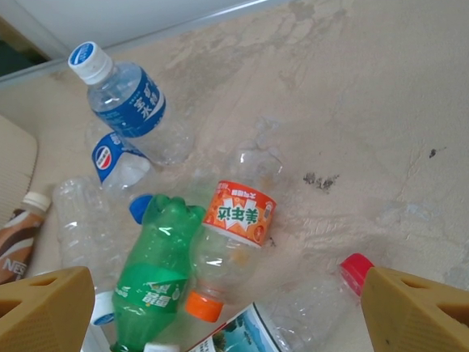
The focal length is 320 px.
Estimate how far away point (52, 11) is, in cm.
61.5
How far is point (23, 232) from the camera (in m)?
0.41
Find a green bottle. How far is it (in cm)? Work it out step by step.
Pixel: (158, 275)
Opposite edges: (124, 267), (184, 290)
Apparent size = sqrt((184 - 124)^2 + (290 - 267)^2) = 64 px
True size: about 5.9 cm
Distance = focal length * true size / apparent size = 320 * 5.9 / 64 = 29.5 cm
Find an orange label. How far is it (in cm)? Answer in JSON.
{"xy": [235, 218], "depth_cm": 26.4}
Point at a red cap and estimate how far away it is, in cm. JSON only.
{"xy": [357, 269], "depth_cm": 23.1}
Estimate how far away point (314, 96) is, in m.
0.35
